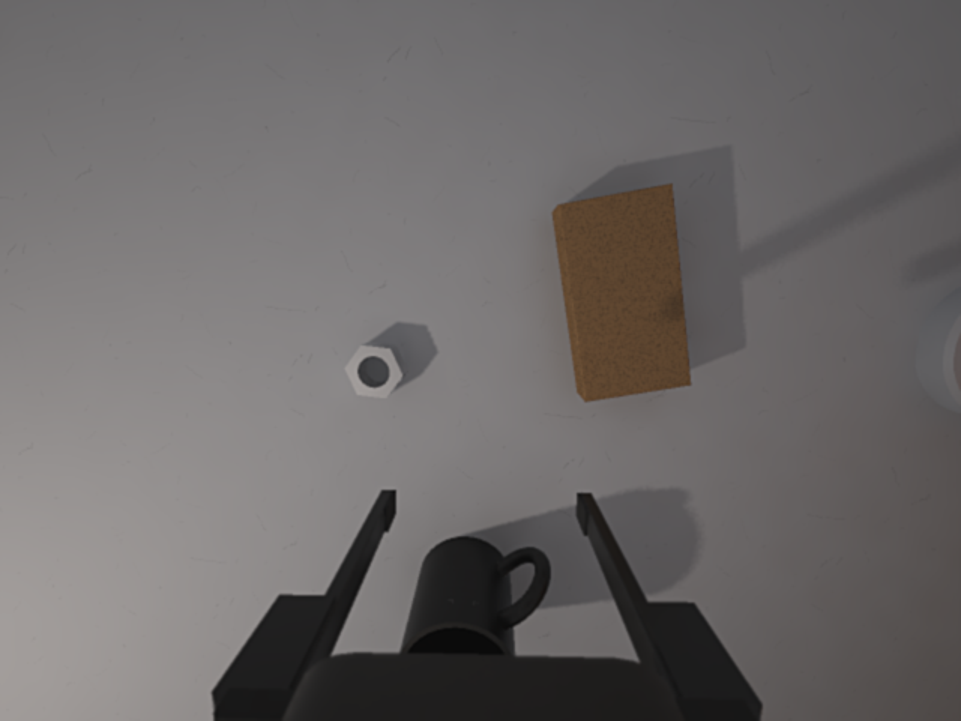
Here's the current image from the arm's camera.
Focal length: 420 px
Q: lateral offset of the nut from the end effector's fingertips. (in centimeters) 7.9 cm left
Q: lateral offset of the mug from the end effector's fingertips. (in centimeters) 0.8 cm left
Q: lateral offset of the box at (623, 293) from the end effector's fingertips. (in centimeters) 7.9 cm right
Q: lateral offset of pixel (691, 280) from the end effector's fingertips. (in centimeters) 13.0 cm right
